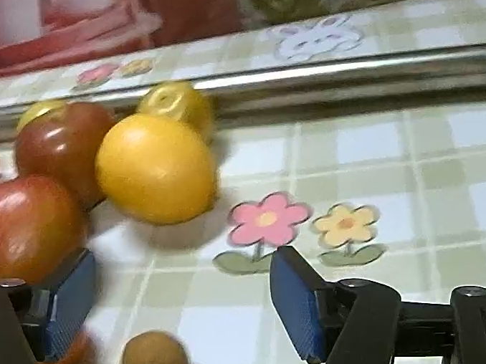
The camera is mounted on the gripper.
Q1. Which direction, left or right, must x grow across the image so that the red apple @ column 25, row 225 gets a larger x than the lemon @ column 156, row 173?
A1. Left

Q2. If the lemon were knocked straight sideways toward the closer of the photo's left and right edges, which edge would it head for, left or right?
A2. Left

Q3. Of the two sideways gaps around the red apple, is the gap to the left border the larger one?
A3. No

